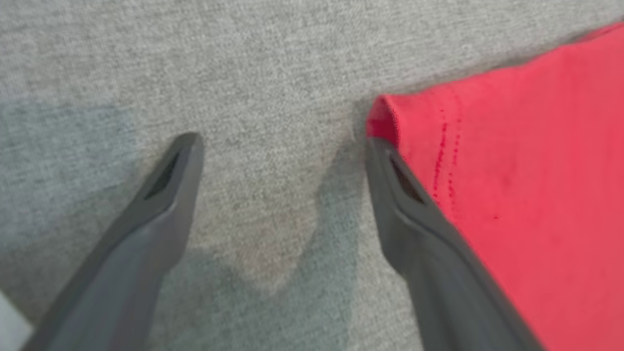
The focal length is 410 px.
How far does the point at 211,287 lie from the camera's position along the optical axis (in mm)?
92

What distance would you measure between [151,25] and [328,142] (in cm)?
5.1

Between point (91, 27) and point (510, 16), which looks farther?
point (510, 16)

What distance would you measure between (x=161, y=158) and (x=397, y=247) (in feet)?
0.169

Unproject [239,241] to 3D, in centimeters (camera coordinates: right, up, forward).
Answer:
(-1.7, -1.5, 9.4)

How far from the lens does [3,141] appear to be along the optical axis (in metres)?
0.071

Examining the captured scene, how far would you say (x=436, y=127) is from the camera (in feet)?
0.354

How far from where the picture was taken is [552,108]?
132mm

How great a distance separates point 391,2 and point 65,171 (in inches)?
3.67

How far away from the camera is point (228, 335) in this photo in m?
0.094

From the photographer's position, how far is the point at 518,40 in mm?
135

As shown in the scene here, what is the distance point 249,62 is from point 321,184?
0.035 m

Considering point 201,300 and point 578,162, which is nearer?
point 201,300

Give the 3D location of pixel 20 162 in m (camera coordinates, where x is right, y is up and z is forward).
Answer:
(-0.057, 0.002, 0.073)

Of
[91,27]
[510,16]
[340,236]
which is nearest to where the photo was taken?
[91,27]

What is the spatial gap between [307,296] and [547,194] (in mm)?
84

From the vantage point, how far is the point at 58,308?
61 millimetres

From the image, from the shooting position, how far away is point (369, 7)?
4.26 inches

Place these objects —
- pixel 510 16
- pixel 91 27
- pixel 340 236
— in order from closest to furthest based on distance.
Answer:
1. pixel 91 27
2. pixel 340 236
3. pixel 510 16

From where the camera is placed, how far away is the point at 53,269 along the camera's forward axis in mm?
77

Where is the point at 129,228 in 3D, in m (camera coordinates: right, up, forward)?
(-0.034, -0.010, 0.072)

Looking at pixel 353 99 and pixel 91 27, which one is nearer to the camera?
pixel 91 27

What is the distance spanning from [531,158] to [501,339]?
0.081m
